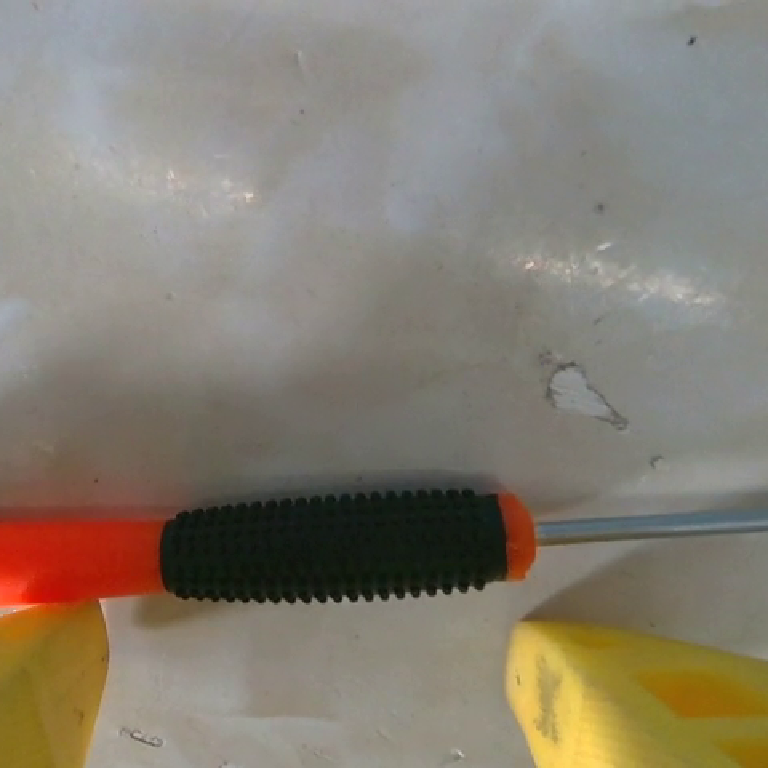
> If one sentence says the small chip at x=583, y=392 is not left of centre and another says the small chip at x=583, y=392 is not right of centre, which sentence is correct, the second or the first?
The first.
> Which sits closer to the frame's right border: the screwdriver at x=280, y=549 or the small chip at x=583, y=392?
The small chip.
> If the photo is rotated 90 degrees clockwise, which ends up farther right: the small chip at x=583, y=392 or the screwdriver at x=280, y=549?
The small chip.
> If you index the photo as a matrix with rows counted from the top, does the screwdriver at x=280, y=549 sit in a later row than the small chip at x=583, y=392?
Yes.
